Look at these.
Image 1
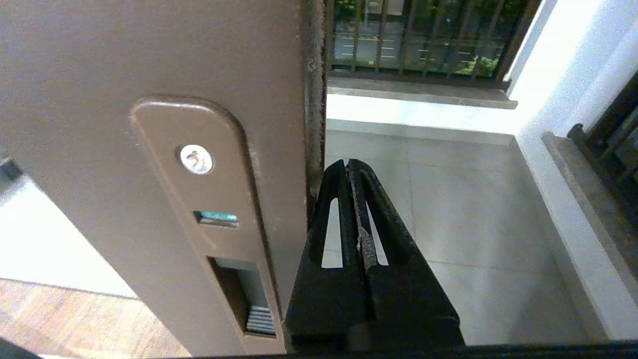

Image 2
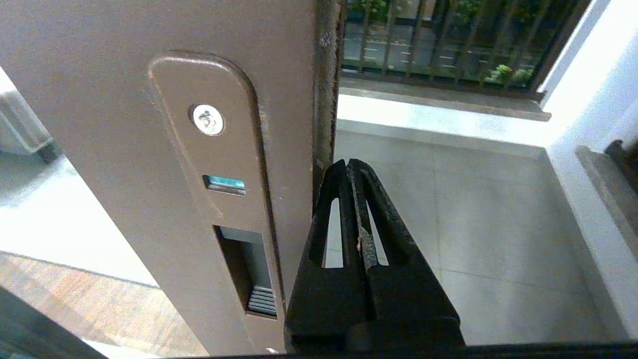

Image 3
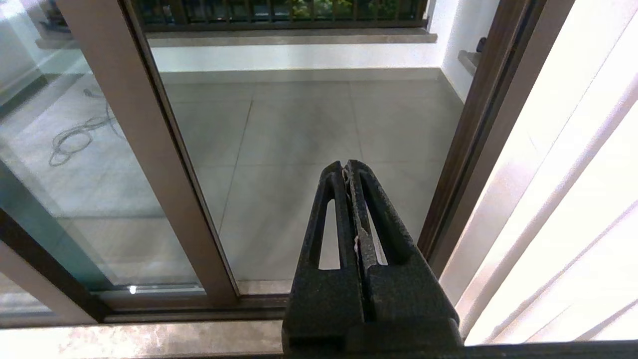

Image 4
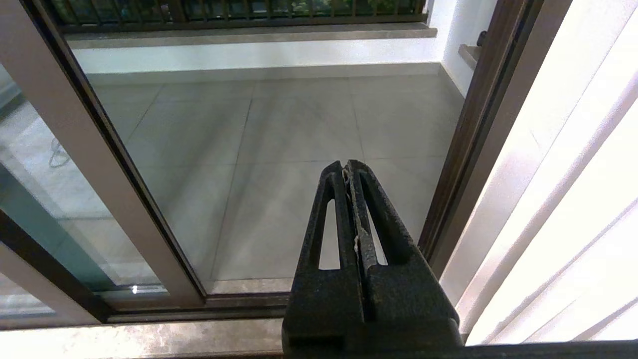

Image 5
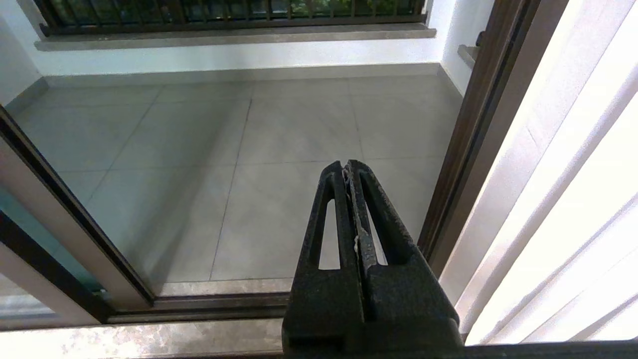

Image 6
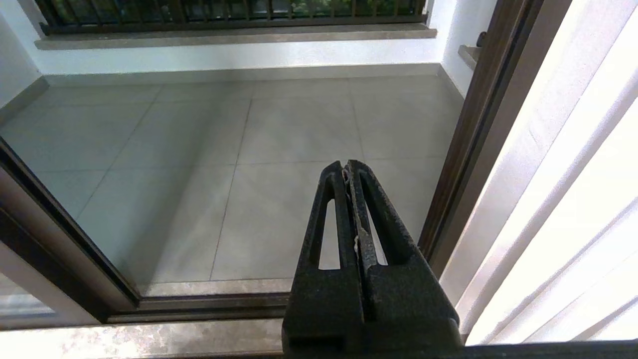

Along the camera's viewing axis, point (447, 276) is 1.16 m out.
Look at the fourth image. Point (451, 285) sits 1.13 m from the camera.
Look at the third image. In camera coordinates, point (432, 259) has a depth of 1.08 m.
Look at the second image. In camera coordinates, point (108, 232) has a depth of 1.35 m.
